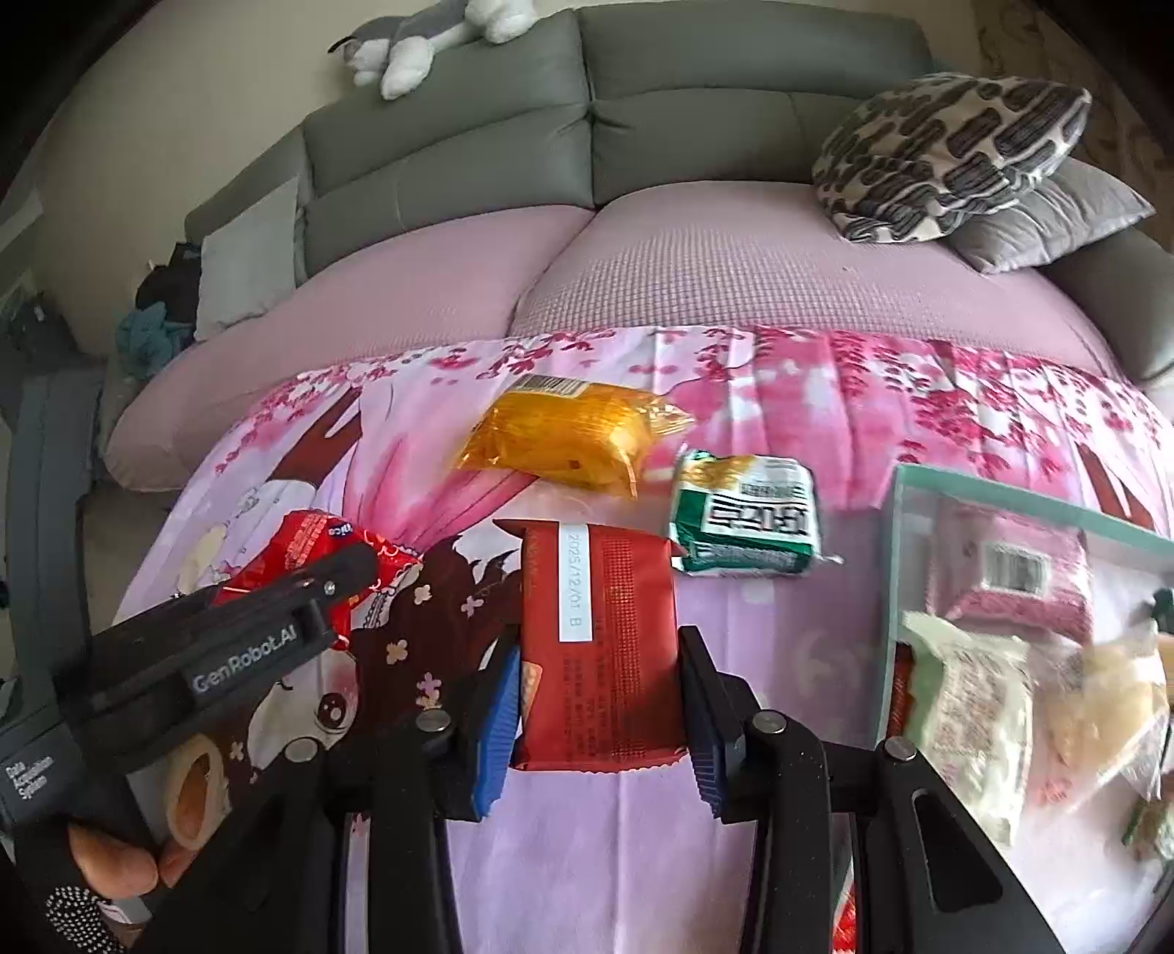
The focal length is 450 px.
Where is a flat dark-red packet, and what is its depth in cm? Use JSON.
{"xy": [599, 632], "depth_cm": 10.8}
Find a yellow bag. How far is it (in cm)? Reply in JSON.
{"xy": [573, 437], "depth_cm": 21.1}
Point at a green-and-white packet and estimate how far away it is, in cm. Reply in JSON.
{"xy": [745, 518], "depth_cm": 17.1}
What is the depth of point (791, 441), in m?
0.224
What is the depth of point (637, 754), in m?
0.093
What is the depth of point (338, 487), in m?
0.262
